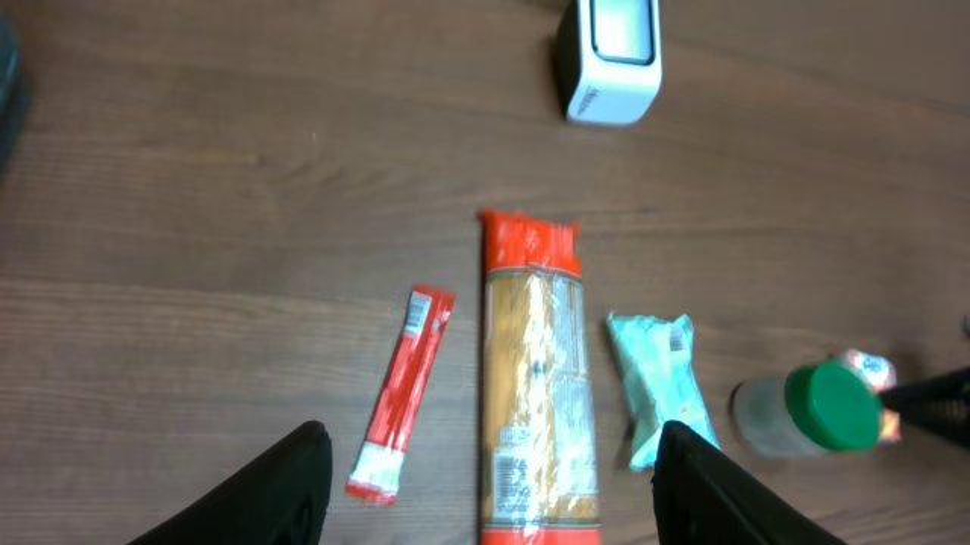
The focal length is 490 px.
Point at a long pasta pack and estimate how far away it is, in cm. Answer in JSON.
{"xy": [540, 504], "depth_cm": 32.7}
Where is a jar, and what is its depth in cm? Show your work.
Pixel: (807, 411)
Edges: (801, 368), (812, 456)
Apparent span = √((812 - 801)² + (456 - 368)²) = 89 px
Actual span ≈ 6.8 cm
Distance from the camera = focal length · actual span / apparent span = 490 · 6.8 / 89 = 37.4 cm
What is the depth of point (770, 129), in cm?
60.0
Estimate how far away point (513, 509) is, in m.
0.325
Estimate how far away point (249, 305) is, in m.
0.353
